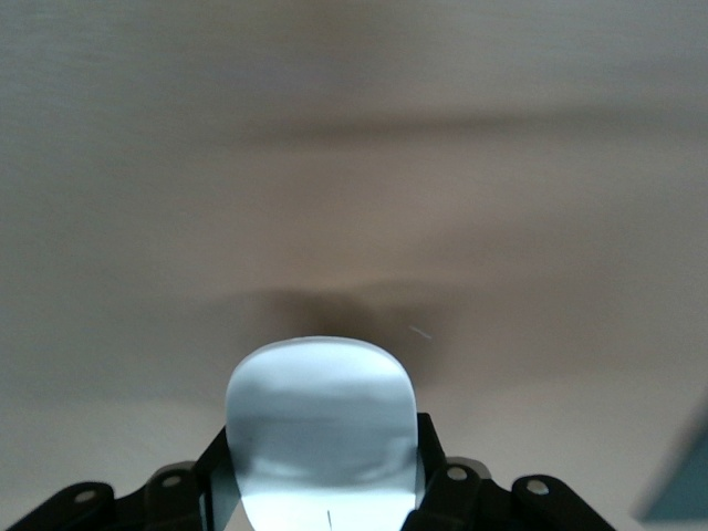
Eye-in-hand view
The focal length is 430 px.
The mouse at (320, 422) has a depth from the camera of thirteen centimetres.
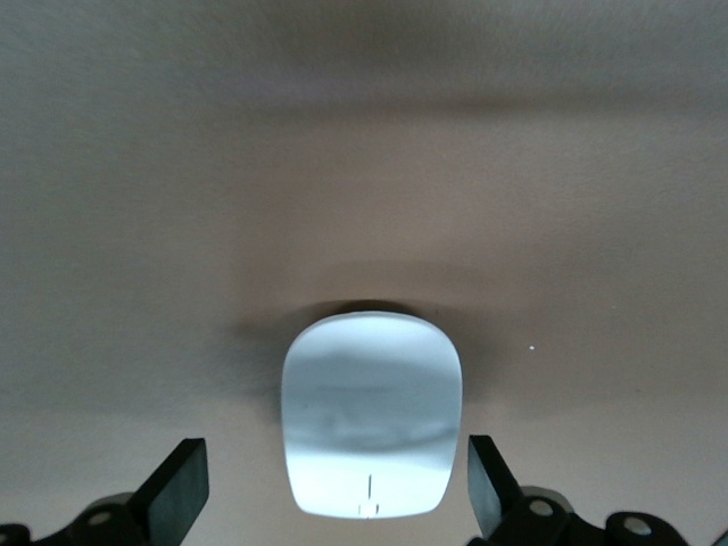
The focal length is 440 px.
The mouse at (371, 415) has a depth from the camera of fourteen centimetres.
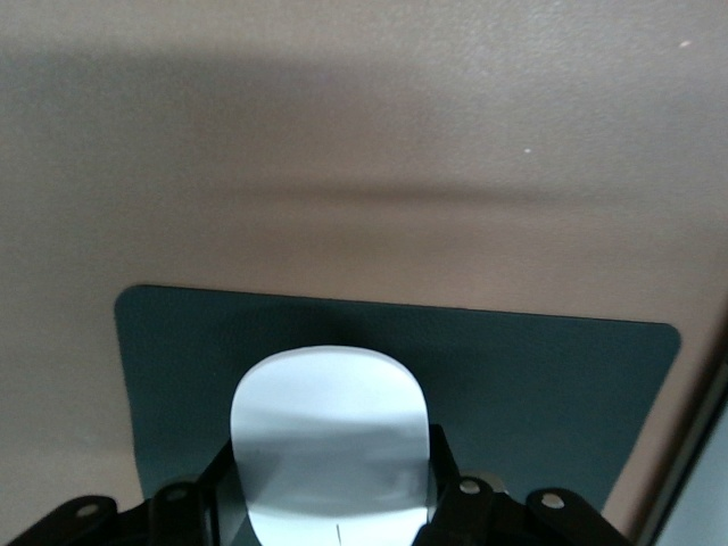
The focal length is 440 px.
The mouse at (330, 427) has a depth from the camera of thirteen centimetres.
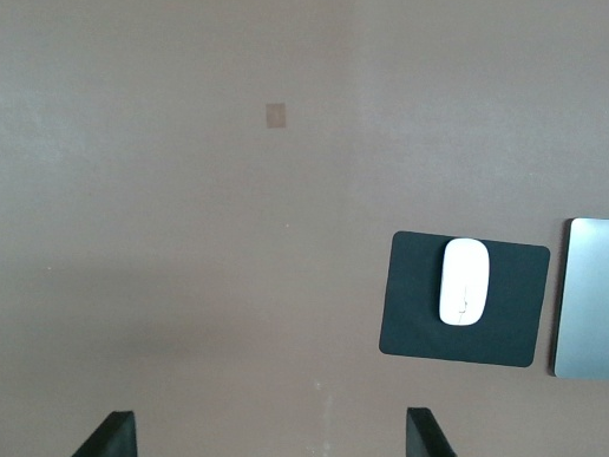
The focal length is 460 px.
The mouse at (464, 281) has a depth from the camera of fifty-seven centimetres.
